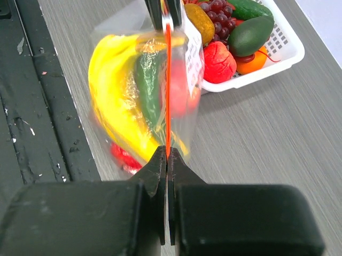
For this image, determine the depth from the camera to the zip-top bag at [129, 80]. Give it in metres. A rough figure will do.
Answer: 0.20 metres
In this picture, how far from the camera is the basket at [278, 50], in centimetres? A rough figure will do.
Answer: 44 centimetres
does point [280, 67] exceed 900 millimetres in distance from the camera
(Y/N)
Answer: N
